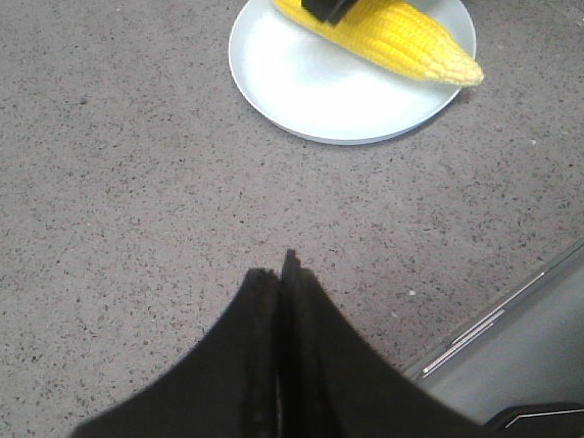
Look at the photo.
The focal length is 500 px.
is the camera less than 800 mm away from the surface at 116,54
yes

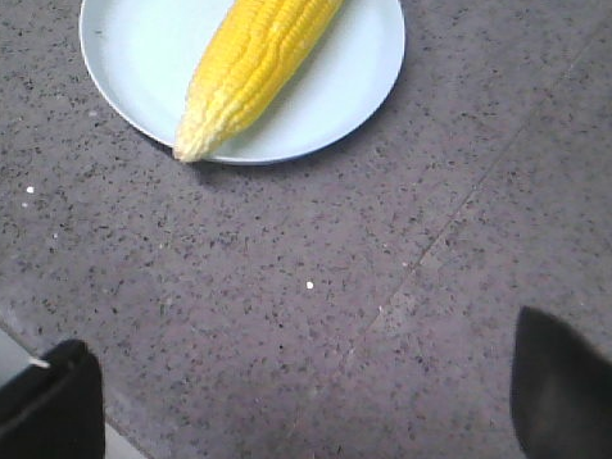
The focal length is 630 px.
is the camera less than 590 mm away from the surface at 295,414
yes

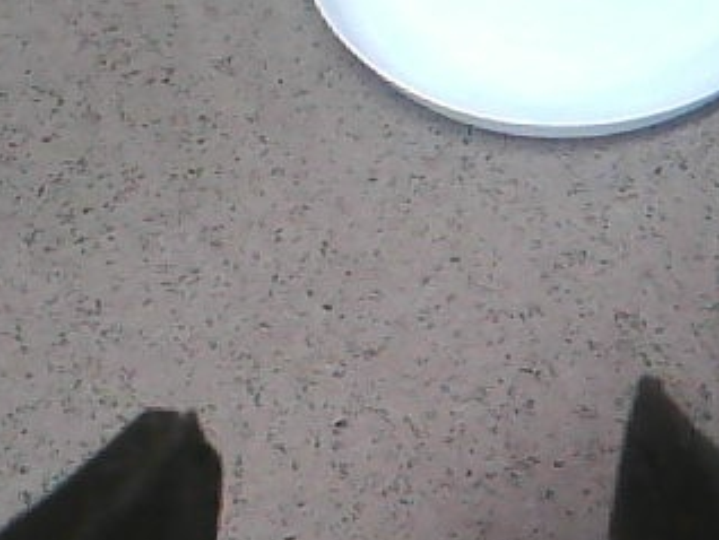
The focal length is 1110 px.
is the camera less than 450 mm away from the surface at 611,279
yes

